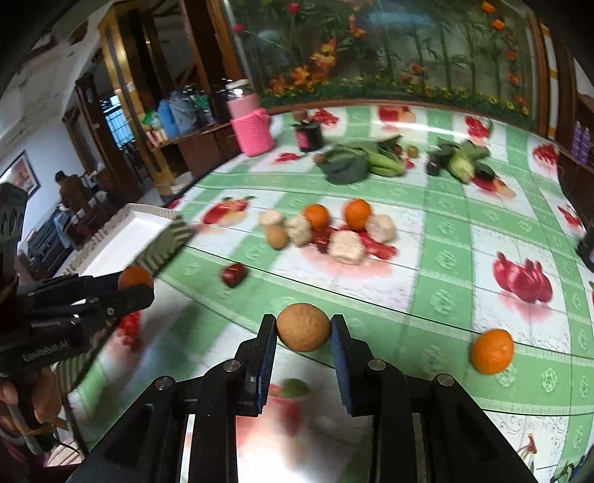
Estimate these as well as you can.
**Question:** Teleop here, how wide is the round brown fruit so I can set the jaws?
A) 5.1cm B) 2.6cm C) 0.7cm D) 1.3cm
**Answer:** B

**Question:** How far away does the round brown fruit sit from the point where this was shot?
A) 7.3cm B) 5.1cm C) 10.4cm D) 3.6cm
**Answer:** C

